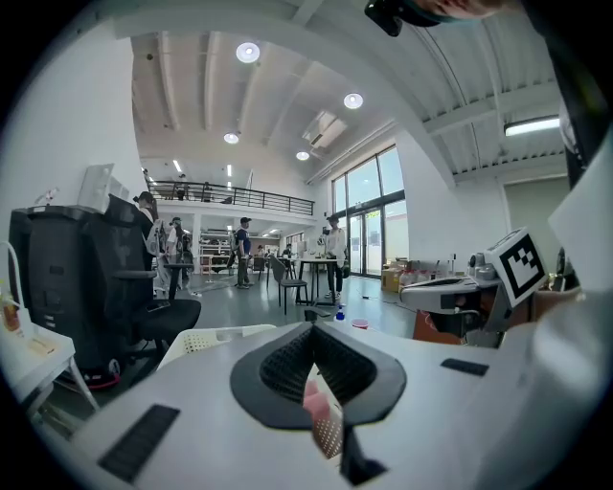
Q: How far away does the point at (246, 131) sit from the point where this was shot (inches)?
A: The camera is separated from the point at (246, 131) by 185.5 inches.
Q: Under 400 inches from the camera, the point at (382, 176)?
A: Yes
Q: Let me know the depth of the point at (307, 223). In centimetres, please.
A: The range from the camera to the point at (307, 223) is 671.9 centimetres.
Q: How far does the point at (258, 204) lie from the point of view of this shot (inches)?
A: Seen from the camera, the point at (258, 204) lies at a depth of 230.5 inches.
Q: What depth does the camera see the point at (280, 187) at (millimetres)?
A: The point at (280, 187) appears at a camera distance of 6243 millimetres.
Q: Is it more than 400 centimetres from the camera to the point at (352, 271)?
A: Yes
